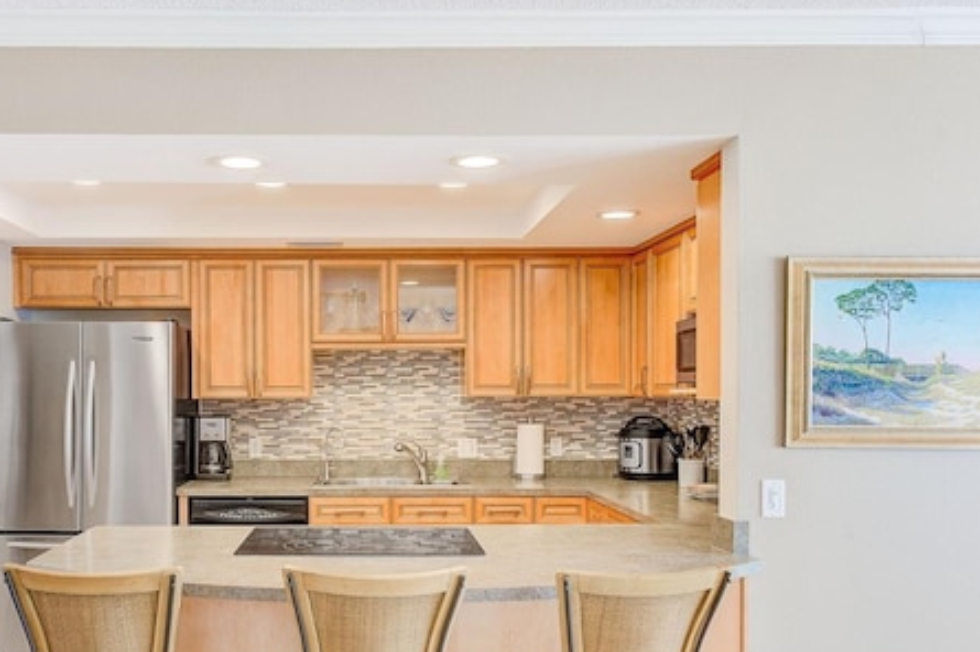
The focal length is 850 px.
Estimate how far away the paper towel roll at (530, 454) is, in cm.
494.5
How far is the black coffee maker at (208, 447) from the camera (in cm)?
498.4
